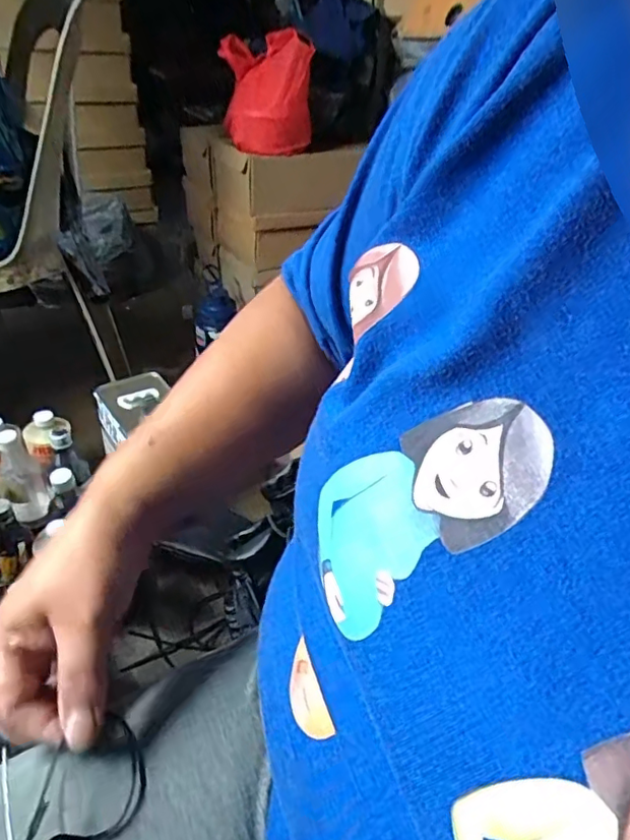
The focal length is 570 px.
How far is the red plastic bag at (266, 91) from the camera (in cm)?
100.9
